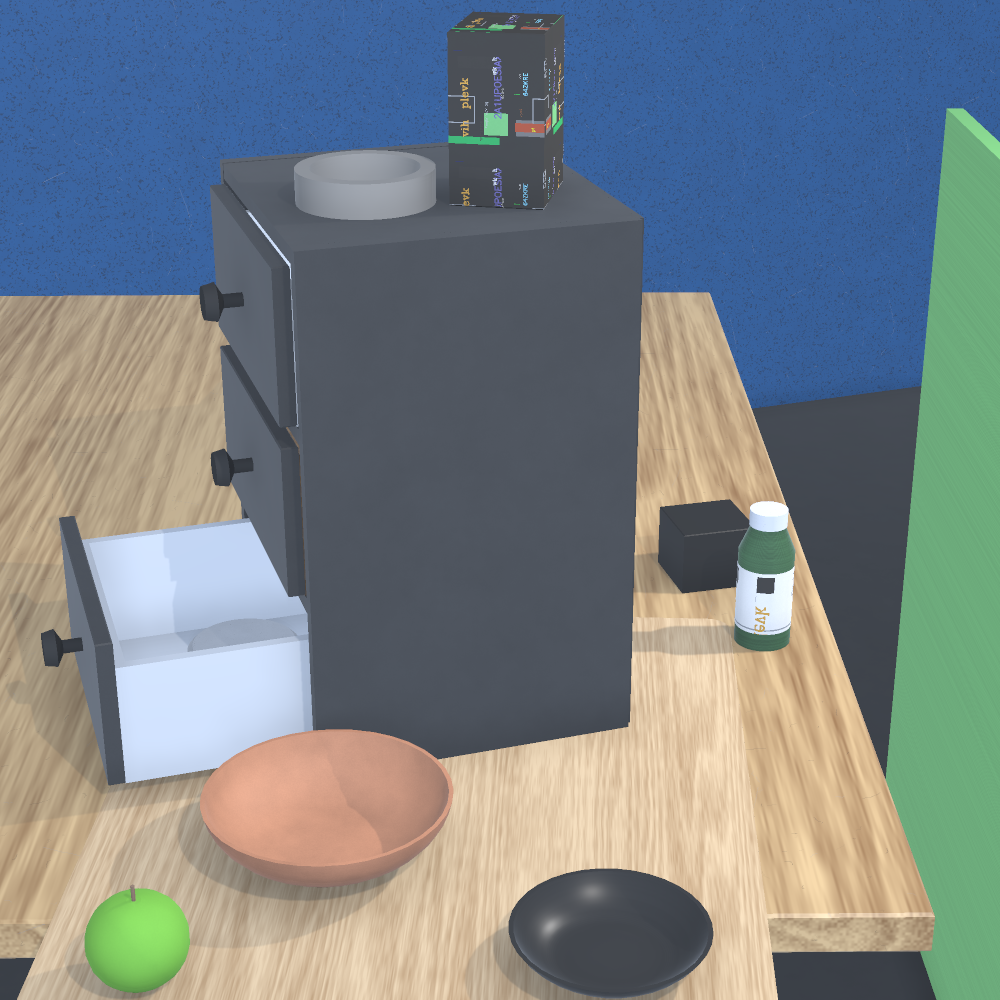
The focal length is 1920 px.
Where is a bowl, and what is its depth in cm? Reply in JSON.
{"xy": [610, 932], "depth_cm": 118.6}
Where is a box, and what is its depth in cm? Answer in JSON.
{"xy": [505, 109], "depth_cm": 126.9}
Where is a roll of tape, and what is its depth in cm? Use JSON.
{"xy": [365, 194], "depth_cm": 126.4}
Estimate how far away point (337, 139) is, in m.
3.742
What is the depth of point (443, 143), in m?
1.469
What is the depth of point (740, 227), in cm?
411.3
